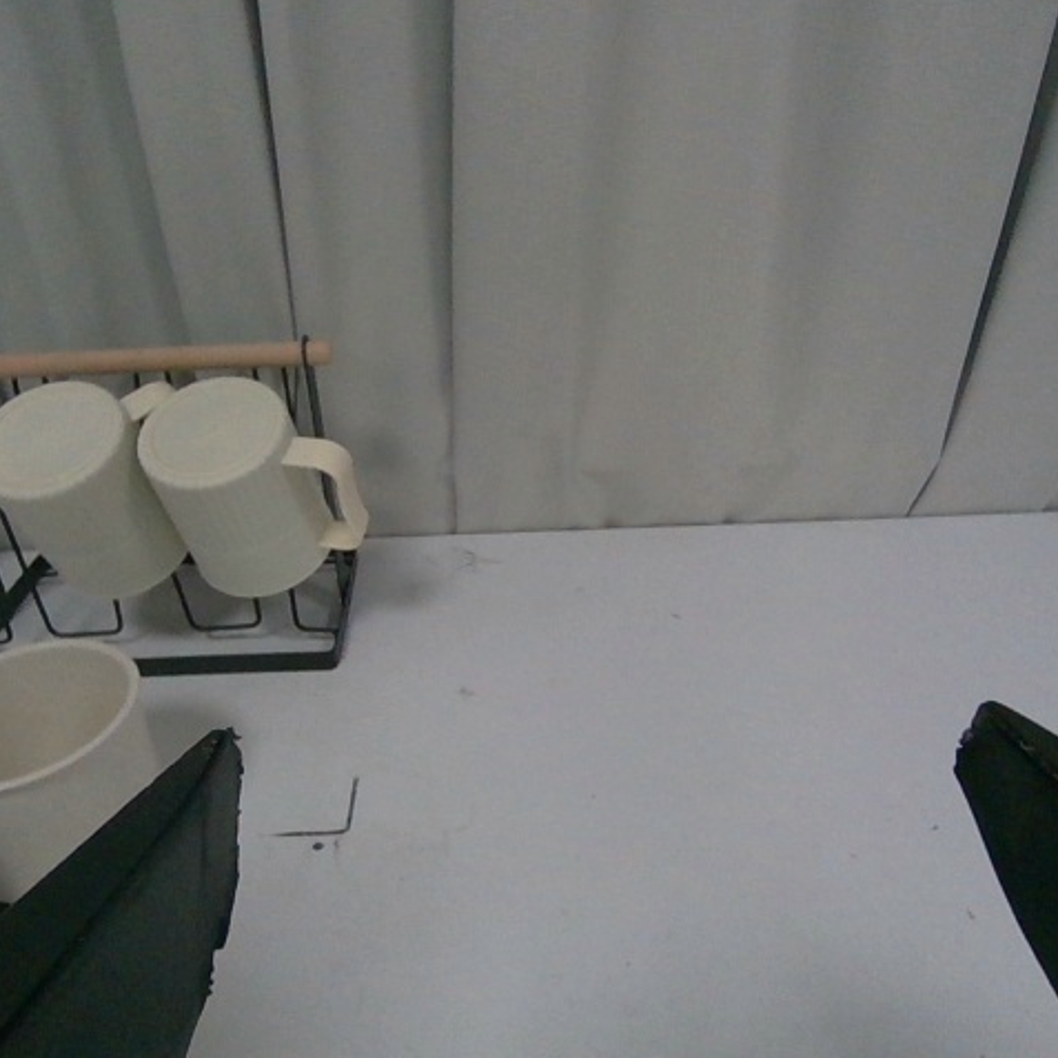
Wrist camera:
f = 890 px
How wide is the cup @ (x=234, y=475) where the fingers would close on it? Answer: 8.4 cm.
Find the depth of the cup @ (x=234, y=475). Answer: 41.5 cm.
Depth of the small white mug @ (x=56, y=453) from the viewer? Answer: 42.2 cm.
